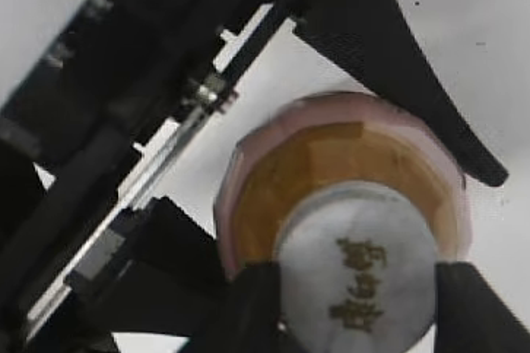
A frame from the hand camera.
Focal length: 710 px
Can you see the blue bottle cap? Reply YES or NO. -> NO
